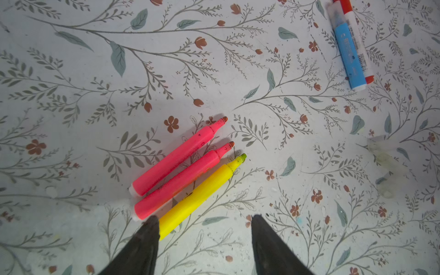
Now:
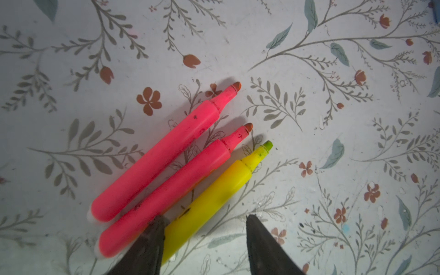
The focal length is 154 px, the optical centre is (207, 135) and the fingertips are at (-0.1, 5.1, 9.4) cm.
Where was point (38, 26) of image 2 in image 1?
[113, 78]
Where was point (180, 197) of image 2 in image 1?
[186, 186]
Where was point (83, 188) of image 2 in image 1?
[125, 175]
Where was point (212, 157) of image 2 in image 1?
[208, 160]
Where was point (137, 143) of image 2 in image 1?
[162, 149]
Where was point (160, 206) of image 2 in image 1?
[174, 189]
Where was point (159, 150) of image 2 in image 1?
[176, 153]
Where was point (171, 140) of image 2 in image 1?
[184, 148]
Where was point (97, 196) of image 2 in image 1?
[133, 180]
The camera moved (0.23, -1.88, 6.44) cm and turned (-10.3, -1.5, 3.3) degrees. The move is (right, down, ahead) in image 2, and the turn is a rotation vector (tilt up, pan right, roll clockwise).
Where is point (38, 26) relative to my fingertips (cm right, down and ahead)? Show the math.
In image 1: (113, 78)
Lens distortion: small
Without the rotation = (113, 78) rotated by (10.3, 1.5, -3.3) degrees = (107, 51)
Shift in x = 107 - 38 = 69 px
Pixels from centre = 107 - 207 = -100 px
Depth = (focal length × move right - pixels from centre × move ahead) / shift = (154 × 0.23 - (-100) × 6.44) / 69 = (35.42 - (-644)) / 69 = 679.42 / 69 = 9.8 cm
Right of the camera ≈ -10.8 cm
Down from the camera ≈ -6.6 cm
Offset = (right, down, depth) - fingertips = (-10.8, -6.6, 9.8) - (-0.1, 5.1, 9.4) = (-10.7, -11.7, 0.4) cm
Would the fingertips close on that exact spot? no
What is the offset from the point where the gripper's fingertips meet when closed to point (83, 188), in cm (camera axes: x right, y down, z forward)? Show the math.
In image 1: (125, 175)
Lens distortion: small
Without the rotation = (125, 175) rotated by (10.3, 1.5, -3.3) degrees = (134, 150)
Shift in x = 134 - 83 = 51 px
Pixels from centre = 134 - 207 = -73 px
Depth = (focal length × move right - pixels from centre × move ahead) / shift = (154 × 0.23 - (-73) × 6.44) / 51 = (35.42 - (-470.12)) / 51 = 505.54 / 51 = 9.9 cm
Right of the camera ≈ -7.9 cm
Down from the camera ≈ 3.1 cm
Offset = (right, down, depth) - fingertips = (-7.9, 3.1, 9.9) - (-0.1, 5.1, 9.4) = (-7.8, -2.0, 0.5) cm
Would the fingertips close on that exact spot? no
